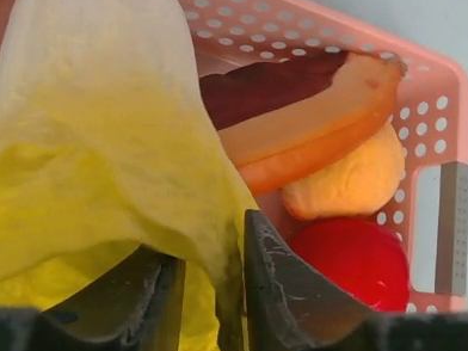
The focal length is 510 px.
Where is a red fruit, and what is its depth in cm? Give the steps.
Position in the image: (368, 247)
Opposite edges: (310, 224), (409, 287)
Apparent size = √((409 - 310)² + (287 - 224)²) = 117 px
Real size ≈ 6.5 cm
Distance from the camera = focal length × real size / apparent size = 510 × 6.5 / 117 = 28.3 cm
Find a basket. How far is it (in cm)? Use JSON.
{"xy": [254, 24], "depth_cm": 30.2}
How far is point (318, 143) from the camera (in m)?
0.26
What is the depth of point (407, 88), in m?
0.34
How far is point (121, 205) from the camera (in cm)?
11.4
